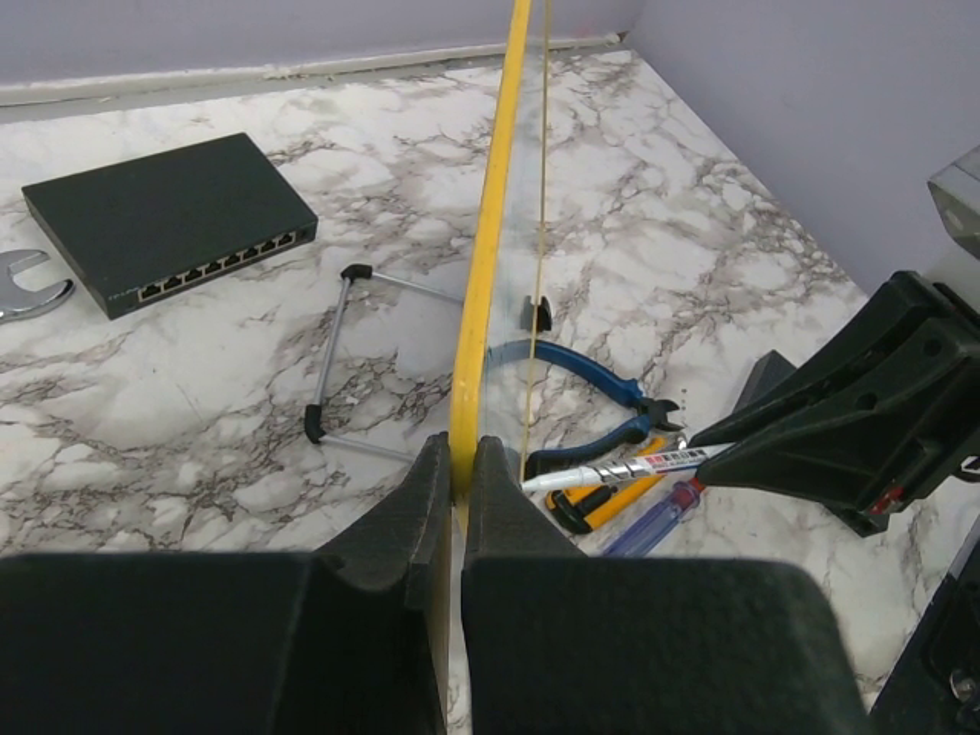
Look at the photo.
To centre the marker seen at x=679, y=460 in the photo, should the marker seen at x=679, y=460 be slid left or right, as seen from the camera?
left

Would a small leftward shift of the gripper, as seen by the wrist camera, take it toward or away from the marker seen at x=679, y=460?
away from

